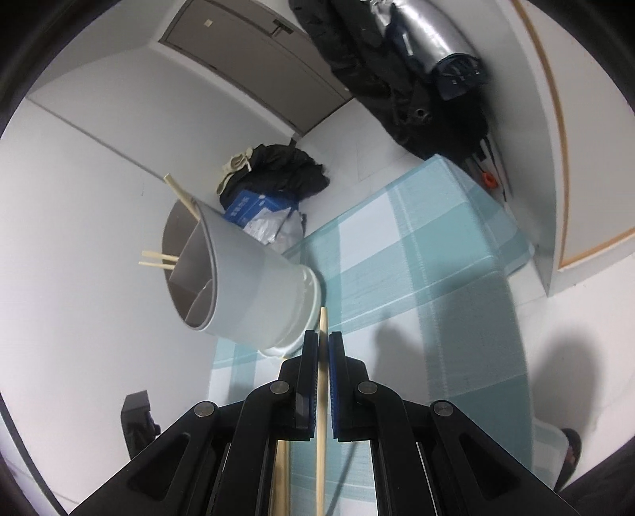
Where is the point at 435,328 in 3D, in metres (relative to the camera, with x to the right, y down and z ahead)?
(0.077, 0.037, 0.155)

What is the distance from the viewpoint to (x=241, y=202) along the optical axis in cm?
124.6

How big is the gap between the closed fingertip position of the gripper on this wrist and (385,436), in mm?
77

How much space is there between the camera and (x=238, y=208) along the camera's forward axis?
127.6cm

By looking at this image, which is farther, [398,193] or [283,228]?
[283,228]

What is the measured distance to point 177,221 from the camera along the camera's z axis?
0.758 feet

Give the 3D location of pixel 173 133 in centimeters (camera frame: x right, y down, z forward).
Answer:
(-101.2, -95.5, 121.4)

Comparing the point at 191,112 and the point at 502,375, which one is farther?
the point at 191,112

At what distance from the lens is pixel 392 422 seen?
0.198 feet

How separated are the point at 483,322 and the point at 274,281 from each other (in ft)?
0.569

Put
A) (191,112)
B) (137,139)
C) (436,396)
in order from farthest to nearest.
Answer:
(191,112) > (137,139) > (436,396)

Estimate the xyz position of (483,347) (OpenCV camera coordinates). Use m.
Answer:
(0.098, 0.045, 0.123)

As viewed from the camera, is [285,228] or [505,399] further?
[285,228]

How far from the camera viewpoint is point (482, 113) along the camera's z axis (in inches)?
9.69

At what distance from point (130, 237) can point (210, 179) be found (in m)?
0.664

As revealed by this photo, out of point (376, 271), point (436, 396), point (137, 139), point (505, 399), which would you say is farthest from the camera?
point (137, 139)

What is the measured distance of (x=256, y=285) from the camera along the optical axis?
205 mm

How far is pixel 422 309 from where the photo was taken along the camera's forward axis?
170 millimetres

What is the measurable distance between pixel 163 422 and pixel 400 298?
43.85 inches

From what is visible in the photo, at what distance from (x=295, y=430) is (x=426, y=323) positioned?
0.130m

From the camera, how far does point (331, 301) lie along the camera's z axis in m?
0.248

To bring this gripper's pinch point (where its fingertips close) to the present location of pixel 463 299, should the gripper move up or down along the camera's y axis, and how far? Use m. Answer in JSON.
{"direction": "up", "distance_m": 0.020}

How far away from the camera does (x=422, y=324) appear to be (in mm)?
164

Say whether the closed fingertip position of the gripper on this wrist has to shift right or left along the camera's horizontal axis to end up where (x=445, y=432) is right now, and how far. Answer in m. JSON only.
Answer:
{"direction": "right", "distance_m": 0.033}

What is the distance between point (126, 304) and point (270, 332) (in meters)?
0.994

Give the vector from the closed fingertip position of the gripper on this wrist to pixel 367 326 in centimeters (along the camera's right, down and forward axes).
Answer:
(3.5, 0.7, 7.1)

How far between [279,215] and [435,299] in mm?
1176
